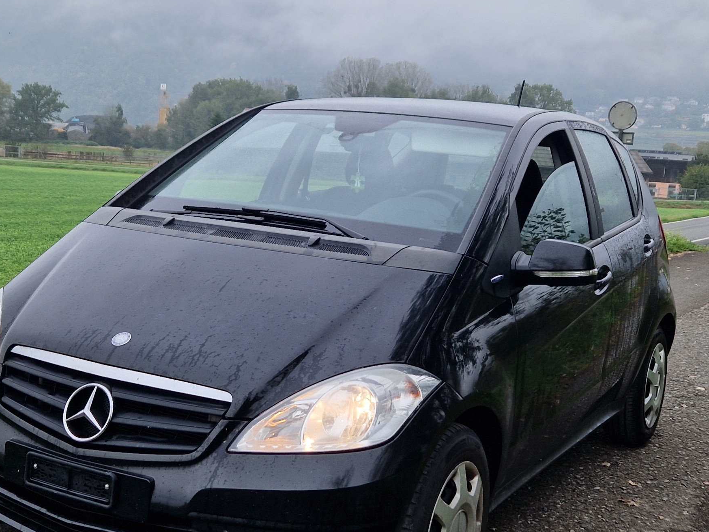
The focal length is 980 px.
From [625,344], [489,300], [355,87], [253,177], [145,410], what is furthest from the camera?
[355,87]

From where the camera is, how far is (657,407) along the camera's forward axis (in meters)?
5.96

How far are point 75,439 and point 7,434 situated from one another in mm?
324

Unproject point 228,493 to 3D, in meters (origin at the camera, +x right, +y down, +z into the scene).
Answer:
(-0.37, 0.66, 2.83)

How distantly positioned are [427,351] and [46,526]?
1348mm

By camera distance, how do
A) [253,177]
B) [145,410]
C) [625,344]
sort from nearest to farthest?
[145,410] < [253,177] < [625,344]

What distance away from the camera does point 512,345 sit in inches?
142

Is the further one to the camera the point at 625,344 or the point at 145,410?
the point at 625,344

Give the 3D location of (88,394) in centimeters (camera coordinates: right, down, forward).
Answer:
(-83, 40, 302)

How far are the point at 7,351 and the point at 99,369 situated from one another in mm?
444

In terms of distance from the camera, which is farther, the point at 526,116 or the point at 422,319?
the point at 526,116

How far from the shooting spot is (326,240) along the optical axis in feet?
11.9

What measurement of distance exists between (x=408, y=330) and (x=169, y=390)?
2.58ft

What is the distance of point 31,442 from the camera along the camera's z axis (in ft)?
10.1

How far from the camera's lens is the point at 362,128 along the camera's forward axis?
439 cm

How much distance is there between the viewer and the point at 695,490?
5062mm

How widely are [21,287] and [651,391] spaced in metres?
3.73

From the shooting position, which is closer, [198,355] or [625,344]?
[198,355]

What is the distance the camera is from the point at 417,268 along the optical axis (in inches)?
134

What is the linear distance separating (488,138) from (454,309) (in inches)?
45.4

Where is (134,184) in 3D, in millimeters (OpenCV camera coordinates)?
(-1008, -375, 4424)

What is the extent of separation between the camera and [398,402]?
2.99 meters

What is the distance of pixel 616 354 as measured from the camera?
494 cm
